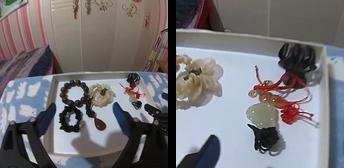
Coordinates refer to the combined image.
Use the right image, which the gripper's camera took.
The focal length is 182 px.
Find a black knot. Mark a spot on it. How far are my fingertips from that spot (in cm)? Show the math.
Where the fingertips would meet: pixel (282, 135), depth ≈ 12.9 cm
Black knot: pixel (267, 137), depth ≈ 17.6 cm
Forward = object depth - fingertip depth = 17.6 - 12.9 = 4.7 cm
Right of the fingertips ≈ -1.5 cm
Down from the fingertips ≈ 1.5 cm
Straight-line distance = √(forward² + right² + down²) = √(4.7² + (-1.5)² + 1.5²) = 5.2 cm
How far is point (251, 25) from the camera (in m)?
1.066
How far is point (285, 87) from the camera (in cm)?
22.1
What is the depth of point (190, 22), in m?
0.789
